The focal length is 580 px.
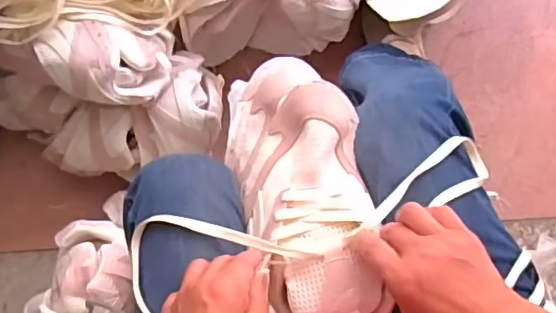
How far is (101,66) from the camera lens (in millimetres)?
689

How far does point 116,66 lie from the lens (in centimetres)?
69.2

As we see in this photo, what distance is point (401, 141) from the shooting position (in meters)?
0.482

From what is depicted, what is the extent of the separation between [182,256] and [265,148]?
4.60 inches

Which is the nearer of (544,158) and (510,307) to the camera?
(510,307)

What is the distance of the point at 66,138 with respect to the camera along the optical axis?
32.65 inches

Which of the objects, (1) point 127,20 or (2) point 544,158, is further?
(2) point 544,158

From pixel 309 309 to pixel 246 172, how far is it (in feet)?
0.473

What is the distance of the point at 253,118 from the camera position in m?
0.526

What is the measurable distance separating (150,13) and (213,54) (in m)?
0.218

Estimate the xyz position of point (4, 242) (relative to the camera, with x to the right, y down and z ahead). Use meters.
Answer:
(-0.438, 0.140, 0.943)

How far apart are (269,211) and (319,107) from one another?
92 millimetres

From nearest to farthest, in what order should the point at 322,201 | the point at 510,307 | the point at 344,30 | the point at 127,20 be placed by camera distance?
the point at 510,307, the point at 322,201, the point at 127,20, the point at 344,30

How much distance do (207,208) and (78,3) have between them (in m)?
0.366

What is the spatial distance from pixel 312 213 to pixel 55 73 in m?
0.406

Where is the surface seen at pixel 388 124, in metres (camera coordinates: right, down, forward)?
(0.096, -0.027, 0.496)

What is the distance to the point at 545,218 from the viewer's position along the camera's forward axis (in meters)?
0.879

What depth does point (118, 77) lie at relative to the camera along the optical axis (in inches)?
28.45

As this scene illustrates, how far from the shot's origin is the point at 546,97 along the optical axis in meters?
0.932

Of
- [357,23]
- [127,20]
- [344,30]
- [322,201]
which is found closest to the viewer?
[322,201]

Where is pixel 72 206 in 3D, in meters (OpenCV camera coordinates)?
(-0.327, 0.082, 0.938)

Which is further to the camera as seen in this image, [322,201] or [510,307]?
[322,201]

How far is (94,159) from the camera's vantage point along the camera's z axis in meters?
0.827
